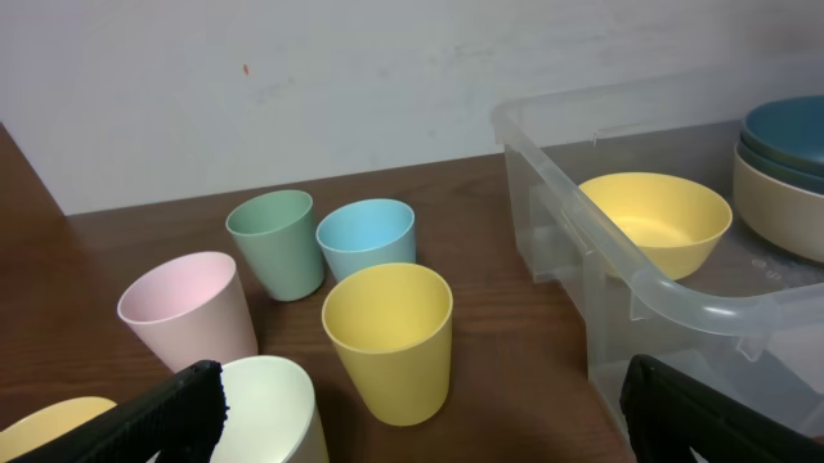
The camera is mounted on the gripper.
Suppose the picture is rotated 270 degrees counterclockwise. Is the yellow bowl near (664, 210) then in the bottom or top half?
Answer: bottom
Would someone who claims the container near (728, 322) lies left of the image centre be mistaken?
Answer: yes
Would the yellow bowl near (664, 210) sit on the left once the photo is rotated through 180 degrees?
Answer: yes
